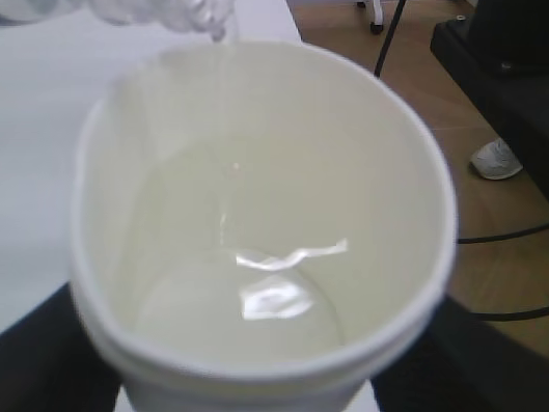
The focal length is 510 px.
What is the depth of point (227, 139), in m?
0.12
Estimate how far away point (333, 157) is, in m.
0.12
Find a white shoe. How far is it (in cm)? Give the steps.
Location: (498, 158)
Edges: (483, 147), (506, 179)
Span in the image = √((506 - 483)² + (179 - 147)²) = 39 px
True span ≈ 10.6 cm
Distance = focal length · true span / span in the image = 510 · 10.6 / 39 = 138.6 cm
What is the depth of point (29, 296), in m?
0.27
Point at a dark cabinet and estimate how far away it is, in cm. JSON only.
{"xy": [527, 28], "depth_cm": 34.3}
